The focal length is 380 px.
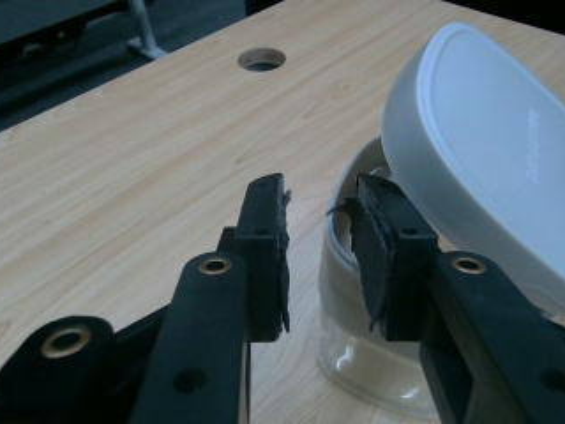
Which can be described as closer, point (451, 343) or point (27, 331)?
point (451, 343)

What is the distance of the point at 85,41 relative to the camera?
1.753 meters

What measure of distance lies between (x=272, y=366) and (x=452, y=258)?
15.1 centimetres

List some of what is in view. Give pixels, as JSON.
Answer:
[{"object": "lid", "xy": [527, 177]}]

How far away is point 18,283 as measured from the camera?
0.791 feet

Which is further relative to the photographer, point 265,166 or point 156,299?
point 265,166

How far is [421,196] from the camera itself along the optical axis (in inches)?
4.13

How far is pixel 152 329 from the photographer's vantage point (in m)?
0.070

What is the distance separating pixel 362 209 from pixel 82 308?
0.199 m

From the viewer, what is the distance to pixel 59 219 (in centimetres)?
27.4

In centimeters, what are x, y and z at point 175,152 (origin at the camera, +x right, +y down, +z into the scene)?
(-8.7, -4.8, 31.5)

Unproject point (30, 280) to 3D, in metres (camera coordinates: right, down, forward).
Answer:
(-0.157, 0.043, 0.242)

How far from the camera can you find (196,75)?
1.279ft

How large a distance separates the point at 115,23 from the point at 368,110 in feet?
6.349

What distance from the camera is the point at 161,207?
27.7 centimetres

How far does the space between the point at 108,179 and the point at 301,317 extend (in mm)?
185

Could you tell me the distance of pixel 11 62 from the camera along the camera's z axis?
5.392ft

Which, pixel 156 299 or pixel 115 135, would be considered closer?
pixel 156 299
